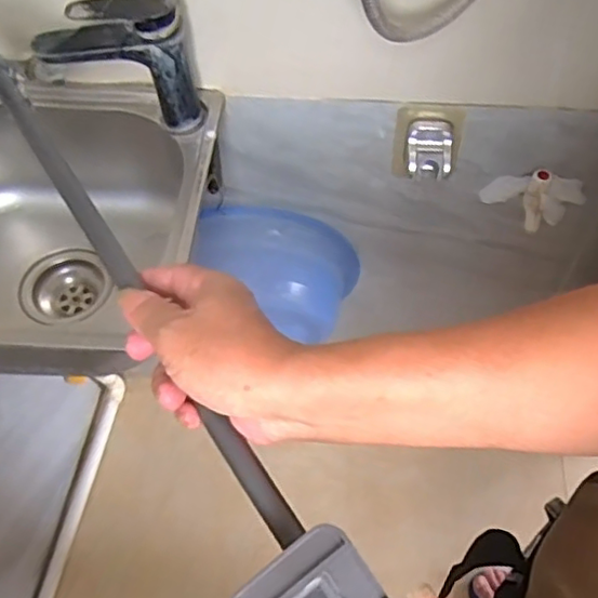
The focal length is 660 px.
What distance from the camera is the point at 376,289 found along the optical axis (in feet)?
3.609

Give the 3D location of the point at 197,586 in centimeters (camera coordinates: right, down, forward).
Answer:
(-19.3, 56.1, 133.2)

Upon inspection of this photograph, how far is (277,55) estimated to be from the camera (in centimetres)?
73.3

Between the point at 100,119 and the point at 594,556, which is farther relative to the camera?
the point at 100,119

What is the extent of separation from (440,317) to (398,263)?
20.3 centimetres

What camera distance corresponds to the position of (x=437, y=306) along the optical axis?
3.801 ft

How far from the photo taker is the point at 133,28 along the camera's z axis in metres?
0.646

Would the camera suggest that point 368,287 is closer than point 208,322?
No

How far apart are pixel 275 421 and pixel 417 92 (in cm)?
51.6

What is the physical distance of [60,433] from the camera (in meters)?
1.317

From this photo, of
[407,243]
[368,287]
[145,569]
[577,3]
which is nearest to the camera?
[577,3]

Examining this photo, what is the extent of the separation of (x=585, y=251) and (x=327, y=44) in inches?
20.95

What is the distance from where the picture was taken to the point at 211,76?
764 millimetres

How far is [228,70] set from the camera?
29.88 inches

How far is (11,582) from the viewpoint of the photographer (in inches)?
46.17

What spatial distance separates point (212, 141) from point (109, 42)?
13.6 cm

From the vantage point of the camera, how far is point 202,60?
2.463 feet

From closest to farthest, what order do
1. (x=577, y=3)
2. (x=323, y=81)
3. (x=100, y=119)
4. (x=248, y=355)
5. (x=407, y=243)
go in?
(x=248, y=355), (x=577, y=3), (x=323, y=81), (x=100, y=119), (x=407, y=243)

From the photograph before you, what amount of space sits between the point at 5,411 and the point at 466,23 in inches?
36.87

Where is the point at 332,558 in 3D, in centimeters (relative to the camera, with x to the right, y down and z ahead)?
(1.5, 11.4, 29.3)

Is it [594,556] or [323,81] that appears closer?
[594,556]

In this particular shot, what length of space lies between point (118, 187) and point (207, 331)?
0.602 m

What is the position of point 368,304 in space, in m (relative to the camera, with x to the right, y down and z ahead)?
(0.122, 0.009, 1.139)
